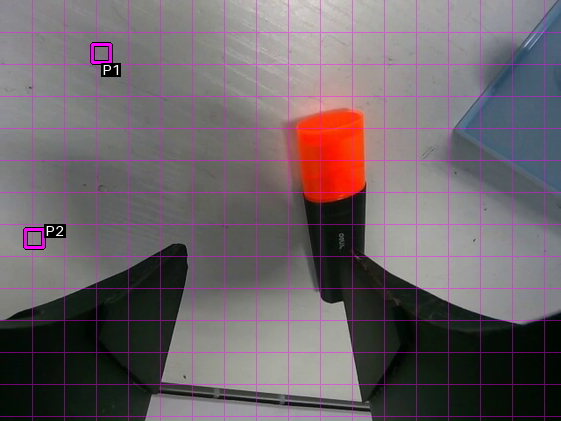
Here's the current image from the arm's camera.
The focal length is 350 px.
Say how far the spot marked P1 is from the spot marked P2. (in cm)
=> roughly 8.6 cm
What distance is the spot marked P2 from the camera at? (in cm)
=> roughly 14.8 cm
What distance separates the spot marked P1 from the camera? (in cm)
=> roughly 11.3 cm
